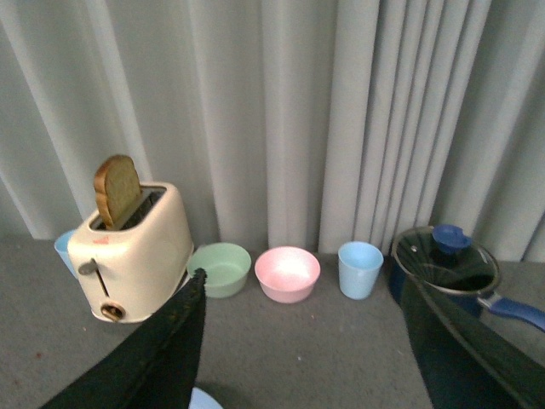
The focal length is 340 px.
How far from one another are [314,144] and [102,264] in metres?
0.401

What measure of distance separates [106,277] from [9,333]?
0.230 metres

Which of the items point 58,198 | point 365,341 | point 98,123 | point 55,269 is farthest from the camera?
point 58,198

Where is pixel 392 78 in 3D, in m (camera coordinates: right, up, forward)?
(0.181, 0.196, 0.509)

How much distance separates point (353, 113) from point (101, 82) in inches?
17.37

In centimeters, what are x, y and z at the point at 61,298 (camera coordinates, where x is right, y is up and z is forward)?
(-39.4, -16.8, 62.7)

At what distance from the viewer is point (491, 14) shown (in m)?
0.498

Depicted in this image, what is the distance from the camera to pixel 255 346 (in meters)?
0.535

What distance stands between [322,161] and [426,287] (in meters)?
0.573

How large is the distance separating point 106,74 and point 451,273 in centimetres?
66.0

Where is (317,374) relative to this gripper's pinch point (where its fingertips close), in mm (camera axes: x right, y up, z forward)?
(57, -220, 393)

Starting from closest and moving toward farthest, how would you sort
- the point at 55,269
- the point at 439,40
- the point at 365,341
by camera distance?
the point at 439,40 → the point at 365,341 → the point at 55,269

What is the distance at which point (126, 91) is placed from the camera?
0.558m

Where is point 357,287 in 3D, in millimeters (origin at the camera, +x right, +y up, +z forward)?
(148, -139, 596)

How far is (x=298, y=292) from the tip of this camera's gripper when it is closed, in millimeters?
505

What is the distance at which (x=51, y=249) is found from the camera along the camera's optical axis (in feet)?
2.472

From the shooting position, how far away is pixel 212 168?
0.630 metres

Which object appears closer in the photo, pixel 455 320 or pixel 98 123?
pixel 455 320

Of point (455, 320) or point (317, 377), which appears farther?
point (317, 377)

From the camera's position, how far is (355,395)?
18.35 inches

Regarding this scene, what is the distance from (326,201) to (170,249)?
30.6cm

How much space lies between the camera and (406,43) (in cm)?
48.3

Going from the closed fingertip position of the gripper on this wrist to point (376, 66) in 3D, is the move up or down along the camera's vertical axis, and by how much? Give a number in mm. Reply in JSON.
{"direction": "up", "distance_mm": 237}

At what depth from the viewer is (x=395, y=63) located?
49.6cm

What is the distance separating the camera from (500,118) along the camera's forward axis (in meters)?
0.539

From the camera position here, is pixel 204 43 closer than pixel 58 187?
Yes

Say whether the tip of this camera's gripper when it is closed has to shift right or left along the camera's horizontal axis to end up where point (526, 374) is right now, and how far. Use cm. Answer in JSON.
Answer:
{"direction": "right", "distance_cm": 3.9}
